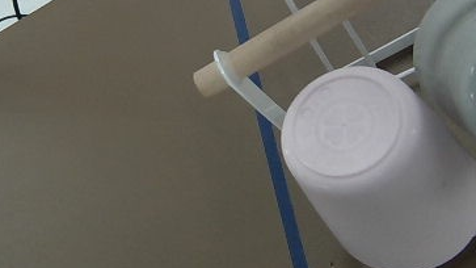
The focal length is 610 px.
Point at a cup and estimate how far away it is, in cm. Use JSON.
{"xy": [375, 162], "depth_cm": 22.6}
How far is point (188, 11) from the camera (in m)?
0.53
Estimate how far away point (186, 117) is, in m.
0.49
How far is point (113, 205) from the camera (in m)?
0.50
